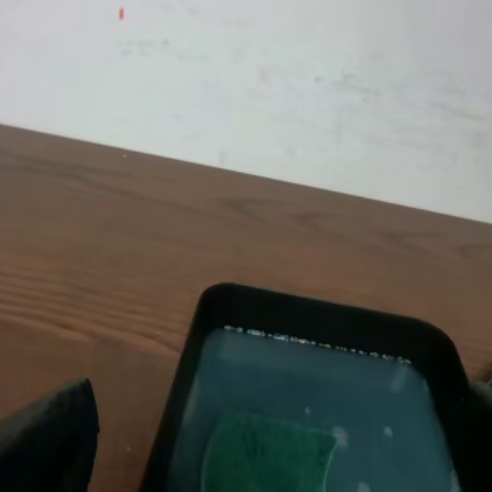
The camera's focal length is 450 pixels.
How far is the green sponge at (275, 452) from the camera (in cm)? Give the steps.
Actual span ≈ 7.0 cm
Opposite edges: (207, 452), (332, 452)
Span in the image = 332 − 207 = 125 px
Depth = focal length × actual span ÷ span in the image = 450 × 7.0 ÷ 125 = 25.2 cm
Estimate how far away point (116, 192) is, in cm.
47.8
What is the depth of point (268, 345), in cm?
32.7
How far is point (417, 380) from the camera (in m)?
0.33
